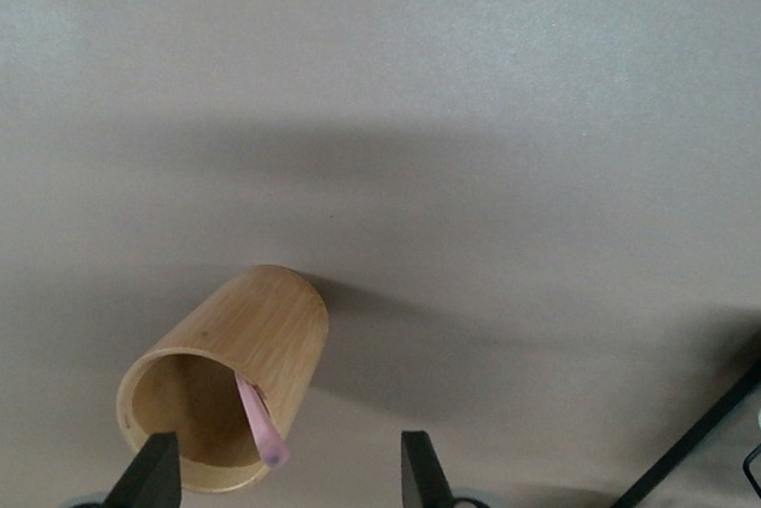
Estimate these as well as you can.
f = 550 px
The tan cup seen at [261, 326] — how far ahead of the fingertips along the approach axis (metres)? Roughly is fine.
About 0.13 metres, forward only.

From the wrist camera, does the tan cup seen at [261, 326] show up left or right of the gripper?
Going by the photo, left.

